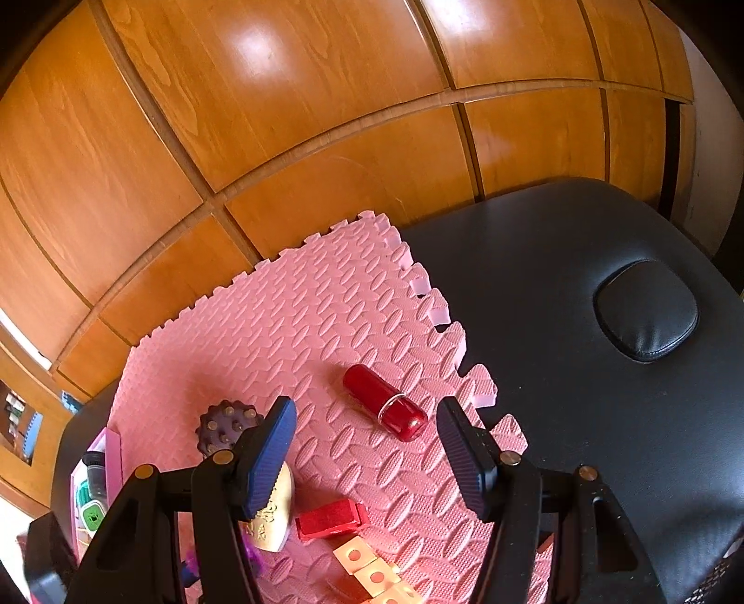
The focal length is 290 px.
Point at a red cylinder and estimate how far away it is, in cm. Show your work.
Location: (386, 403)
Opposite edges: (372, 415), (395, 388)
Size in the image = √((395 − 372)² + (415 − 388)²) = 35 px
Physical size ≈ 2.4 cm
Distance = focal length × physical size / size in the image = 290 × 2.4 / 35 = 19.9 cm
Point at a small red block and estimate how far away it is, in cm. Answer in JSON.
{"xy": [342, 516], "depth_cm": 13.3}
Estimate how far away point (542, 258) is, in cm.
26.8
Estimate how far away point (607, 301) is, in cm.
21.0
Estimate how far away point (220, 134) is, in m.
0.283
